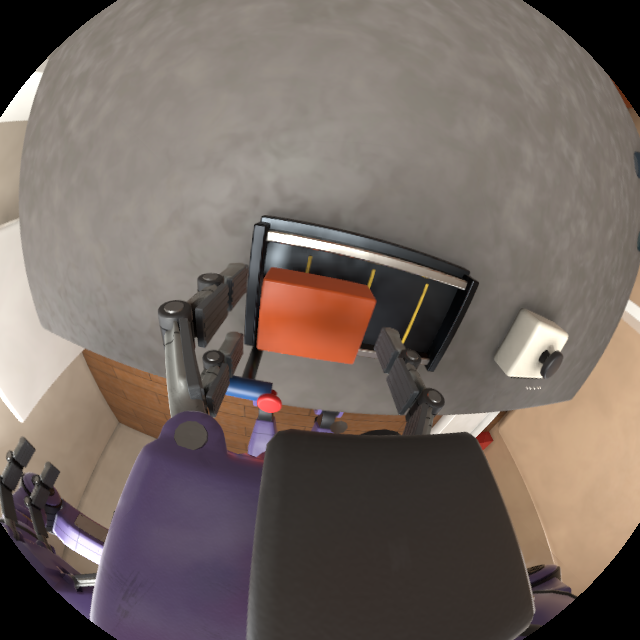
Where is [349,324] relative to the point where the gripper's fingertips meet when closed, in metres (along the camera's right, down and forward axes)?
(0.026, -0.007, 0.011)

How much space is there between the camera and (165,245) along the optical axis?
19.8cm

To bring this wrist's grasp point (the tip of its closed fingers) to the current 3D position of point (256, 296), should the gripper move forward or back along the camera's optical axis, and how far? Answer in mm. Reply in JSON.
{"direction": "forward", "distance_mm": 42}

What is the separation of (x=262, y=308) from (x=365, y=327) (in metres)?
0.076

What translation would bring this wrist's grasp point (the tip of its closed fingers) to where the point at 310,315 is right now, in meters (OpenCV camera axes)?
(-0.002, -0.013, 0.007)

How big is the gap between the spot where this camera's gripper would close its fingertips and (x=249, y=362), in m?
0.077

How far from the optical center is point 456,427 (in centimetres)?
167.9

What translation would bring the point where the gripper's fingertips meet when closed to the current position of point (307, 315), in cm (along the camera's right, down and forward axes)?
(-0.4, -1.3, 0.7)

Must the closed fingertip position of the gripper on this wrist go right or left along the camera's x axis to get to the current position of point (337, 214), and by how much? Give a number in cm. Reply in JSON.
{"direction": "right", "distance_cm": 2.1}

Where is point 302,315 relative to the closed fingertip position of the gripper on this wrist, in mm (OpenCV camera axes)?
(-8, -13, 7)

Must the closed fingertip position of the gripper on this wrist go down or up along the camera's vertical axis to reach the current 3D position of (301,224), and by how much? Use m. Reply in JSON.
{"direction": "up", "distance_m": 0.092}

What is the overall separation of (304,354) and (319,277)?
61 mm

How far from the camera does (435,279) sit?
19.6 cm

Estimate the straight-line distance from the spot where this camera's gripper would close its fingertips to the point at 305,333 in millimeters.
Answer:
15

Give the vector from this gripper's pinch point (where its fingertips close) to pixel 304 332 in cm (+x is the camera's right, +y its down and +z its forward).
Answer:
(-0.7, -0.1, 1.4)

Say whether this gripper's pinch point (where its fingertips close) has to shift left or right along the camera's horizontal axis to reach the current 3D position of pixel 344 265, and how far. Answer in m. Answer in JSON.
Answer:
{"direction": "right", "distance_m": 0.027}

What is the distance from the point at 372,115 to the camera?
0.470 feet

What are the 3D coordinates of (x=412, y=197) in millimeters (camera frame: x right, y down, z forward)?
(88, -116, 183)

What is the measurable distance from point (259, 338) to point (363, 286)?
0.090 metres

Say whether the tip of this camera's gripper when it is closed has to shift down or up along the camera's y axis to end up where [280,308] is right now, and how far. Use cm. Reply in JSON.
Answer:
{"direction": "up", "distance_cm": 1.8}
